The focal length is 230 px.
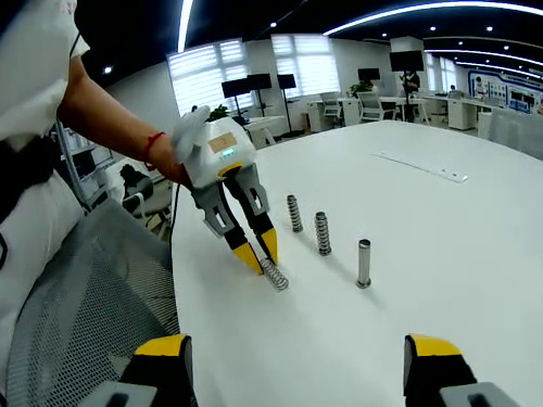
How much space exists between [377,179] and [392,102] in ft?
11.970

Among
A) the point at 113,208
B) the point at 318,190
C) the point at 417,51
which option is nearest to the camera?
the point at 113,208

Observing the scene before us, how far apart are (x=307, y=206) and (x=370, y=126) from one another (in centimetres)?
86.8

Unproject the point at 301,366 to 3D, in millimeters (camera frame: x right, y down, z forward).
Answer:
(23, 143, 164)

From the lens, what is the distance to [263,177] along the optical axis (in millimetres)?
639

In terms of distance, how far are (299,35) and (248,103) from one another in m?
2.143

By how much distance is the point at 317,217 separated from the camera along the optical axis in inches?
10.89

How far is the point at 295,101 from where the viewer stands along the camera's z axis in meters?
4.858

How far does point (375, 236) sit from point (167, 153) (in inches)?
12.06

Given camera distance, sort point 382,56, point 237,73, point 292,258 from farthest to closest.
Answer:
point 382,56
point 237,73
point 292,258

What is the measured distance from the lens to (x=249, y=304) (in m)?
0.247

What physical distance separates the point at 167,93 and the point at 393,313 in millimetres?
4898

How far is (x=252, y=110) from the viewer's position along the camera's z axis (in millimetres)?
4633

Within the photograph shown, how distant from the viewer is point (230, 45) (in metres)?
3.949

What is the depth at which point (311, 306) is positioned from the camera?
0.224 metres

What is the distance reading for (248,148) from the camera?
8.73 inches

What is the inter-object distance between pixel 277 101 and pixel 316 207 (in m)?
4.898

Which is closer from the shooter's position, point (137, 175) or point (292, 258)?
point (292, 258)

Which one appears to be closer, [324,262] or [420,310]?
[420,310]

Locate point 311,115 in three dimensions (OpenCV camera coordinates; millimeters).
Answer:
(834, -1988, 4812)

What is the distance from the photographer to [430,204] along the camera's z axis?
333mm

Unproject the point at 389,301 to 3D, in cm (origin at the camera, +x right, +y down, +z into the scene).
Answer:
(12.2, 10.0, 19.9)

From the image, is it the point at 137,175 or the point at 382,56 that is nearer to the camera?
the point at 137,175
